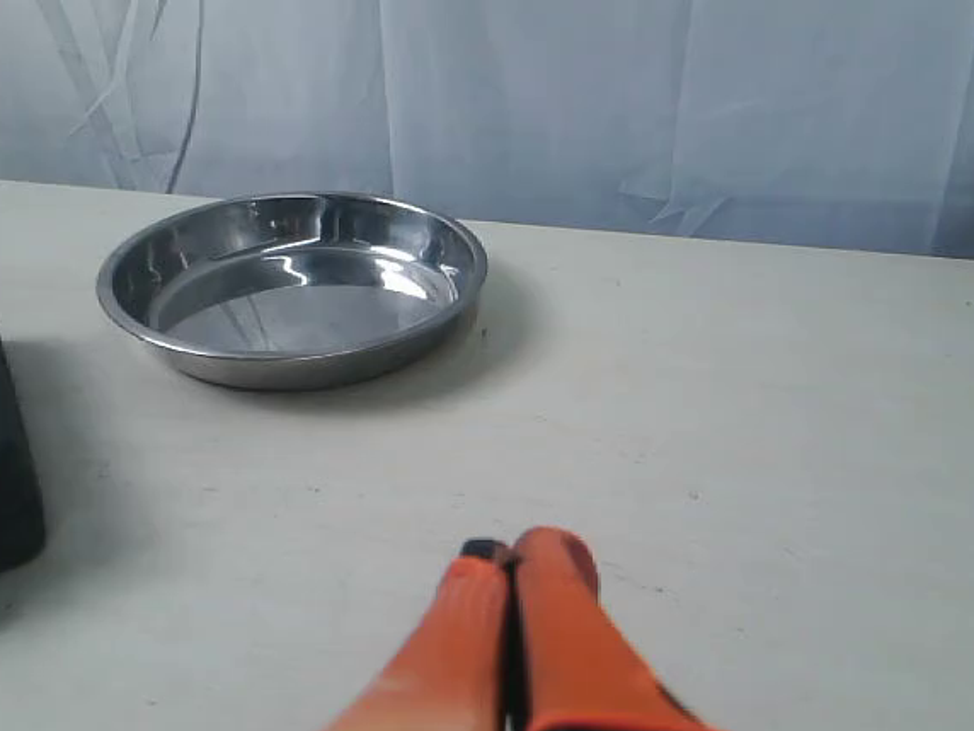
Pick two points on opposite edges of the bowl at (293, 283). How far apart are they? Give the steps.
Actual size ≈ 21.6 cm
Edges: (102, 304), (484, 280)
Apparent size = √((484 - 102)² + (304 - 280)²) = 383 px
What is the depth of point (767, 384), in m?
0.485
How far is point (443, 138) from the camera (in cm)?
71.8
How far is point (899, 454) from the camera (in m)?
0.435
